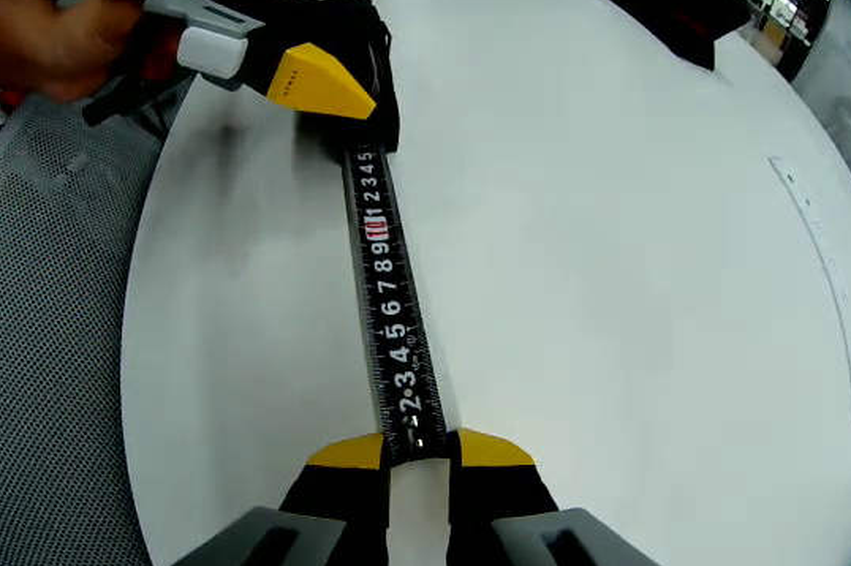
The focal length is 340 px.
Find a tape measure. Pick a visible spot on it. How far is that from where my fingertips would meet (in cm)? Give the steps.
Where the fingertips would meet: at (431, 418), depth ≈ 12.5 cm
Tape measure: at (405, 389), depth ≈ 11.2 cm
Ahead = object depth - fingertip depth = 11.2 - 12.5 = -1.3 cm
Right of the fingertips ≈ -1.0 cm
Down from the fingertips ≈ -1.8 cm
Distance = √(ahead² + right² + down²) = √((-1.3)² + (-1.0)² + (-1.8)²) = 2.4 cm
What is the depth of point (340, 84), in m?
0.132
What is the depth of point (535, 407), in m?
0.123
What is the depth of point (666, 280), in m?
0.138
